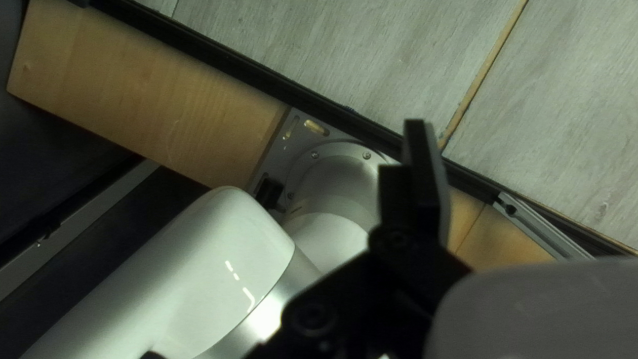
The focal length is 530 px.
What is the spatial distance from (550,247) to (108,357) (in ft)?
1.306

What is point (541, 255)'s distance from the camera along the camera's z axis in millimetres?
584

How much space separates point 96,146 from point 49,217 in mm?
132

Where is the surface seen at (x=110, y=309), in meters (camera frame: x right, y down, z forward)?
(-0.107, 0.067, 0.291)

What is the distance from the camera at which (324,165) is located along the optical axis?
53.0 cm

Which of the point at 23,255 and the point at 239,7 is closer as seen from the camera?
the point at 239,7

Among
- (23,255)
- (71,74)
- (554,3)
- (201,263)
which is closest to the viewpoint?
(201,263)

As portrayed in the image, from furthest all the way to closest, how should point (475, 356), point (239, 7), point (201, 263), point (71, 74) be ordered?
point (71, 74) → point (239, 7) → point (201, 263) → point (475, 356)

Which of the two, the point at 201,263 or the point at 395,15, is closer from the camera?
the point at 201,263

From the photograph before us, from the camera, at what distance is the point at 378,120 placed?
55.9 cm

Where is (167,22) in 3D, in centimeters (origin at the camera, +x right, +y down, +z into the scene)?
(-15.3, -15.9, 54.7)

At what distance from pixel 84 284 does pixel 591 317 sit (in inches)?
28.28

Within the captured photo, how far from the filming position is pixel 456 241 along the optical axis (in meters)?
0.594

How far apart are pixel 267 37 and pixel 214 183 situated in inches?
6.98

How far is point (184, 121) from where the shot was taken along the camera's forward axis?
1.950 ft

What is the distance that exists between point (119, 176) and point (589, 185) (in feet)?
2.243

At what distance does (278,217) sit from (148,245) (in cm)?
7.5

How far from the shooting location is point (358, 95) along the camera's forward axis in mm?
553

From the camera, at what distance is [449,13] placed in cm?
50.9

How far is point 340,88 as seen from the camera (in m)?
0.553

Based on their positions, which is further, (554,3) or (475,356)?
(554,3)

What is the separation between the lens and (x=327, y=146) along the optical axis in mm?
574

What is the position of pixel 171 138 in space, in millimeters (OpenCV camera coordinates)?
(-161, -46, 604)
